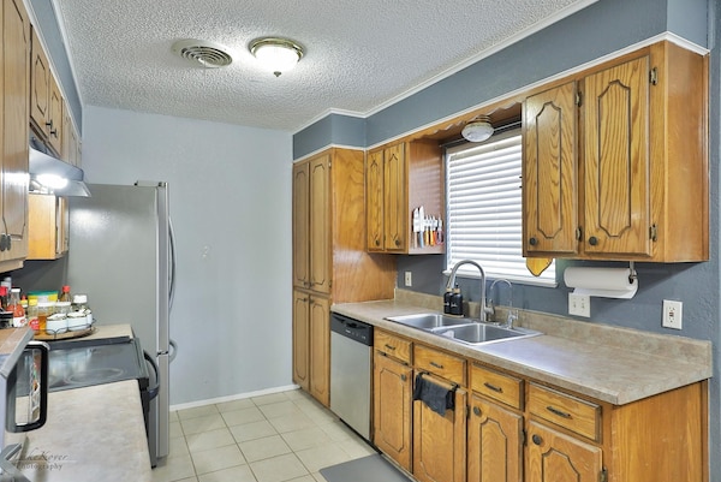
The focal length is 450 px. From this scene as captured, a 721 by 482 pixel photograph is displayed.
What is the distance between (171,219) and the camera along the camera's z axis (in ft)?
12.5

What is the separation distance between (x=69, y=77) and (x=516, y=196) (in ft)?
8.99

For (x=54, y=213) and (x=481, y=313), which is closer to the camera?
(x=54, y=213)

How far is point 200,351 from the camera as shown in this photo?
3.92 meters

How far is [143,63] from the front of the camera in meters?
2.72

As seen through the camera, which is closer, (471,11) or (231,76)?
(471,11)

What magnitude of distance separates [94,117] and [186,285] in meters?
1.54

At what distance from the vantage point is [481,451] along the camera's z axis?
6.90ft

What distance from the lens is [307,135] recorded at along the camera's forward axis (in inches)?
161

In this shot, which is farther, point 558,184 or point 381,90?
point 381,90

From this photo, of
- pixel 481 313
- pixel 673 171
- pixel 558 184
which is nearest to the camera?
pixel 673 171

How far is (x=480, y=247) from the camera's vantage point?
9.95 ft

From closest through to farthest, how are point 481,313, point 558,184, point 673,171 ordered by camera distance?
point 673,171 < point 558,184 < point 481,313

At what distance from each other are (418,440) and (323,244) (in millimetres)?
1749

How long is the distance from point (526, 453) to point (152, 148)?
11.5 feet

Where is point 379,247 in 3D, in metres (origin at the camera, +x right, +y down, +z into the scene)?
(0.15, 0.05, 3.56)

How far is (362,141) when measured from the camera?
12.4 ft

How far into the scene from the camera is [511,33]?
233cm

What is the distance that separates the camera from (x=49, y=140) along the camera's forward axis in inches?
73.4

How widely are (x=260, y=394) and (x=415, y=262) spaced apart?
194 centimetres

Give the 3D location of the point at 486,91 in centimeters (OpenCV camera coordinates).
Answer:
(72, -86, 256)

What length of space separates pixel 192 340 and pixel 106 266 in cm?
136

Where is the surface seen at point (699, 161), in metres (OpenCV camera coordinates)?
(1.39, -0.32, 1.82)
